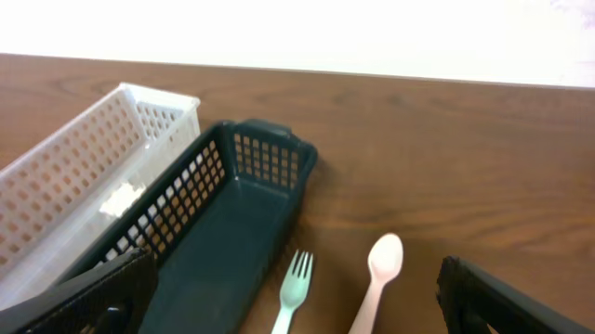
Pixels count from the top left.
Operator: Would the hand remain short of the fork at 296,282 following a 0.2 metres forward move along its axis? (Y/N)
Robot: N
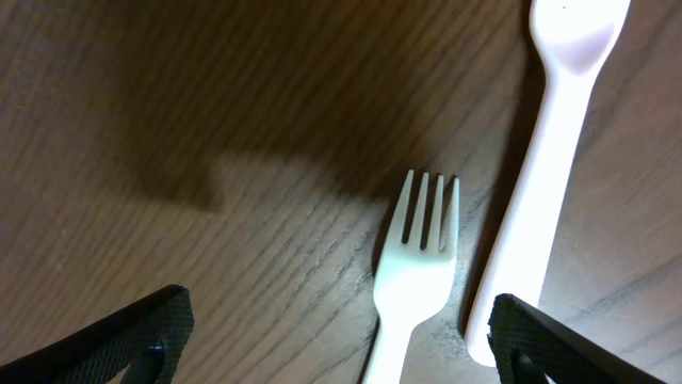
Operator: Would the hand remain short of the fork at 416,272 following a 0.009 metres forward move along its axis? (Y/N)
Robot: Y
